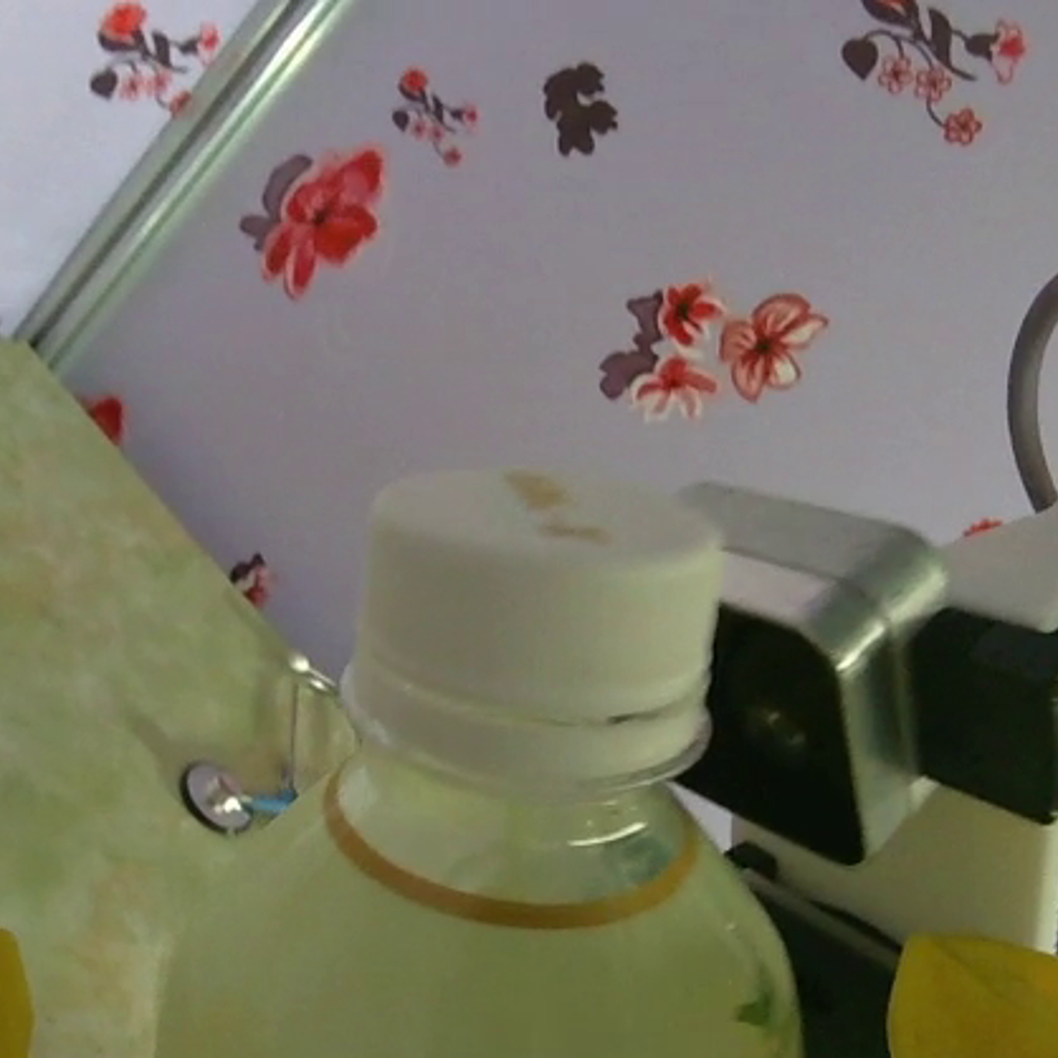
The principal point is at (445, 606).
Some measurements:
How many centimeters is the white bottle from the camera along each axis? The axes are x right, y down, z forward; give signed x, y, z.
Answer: (0.3, 2.9, 7.6)
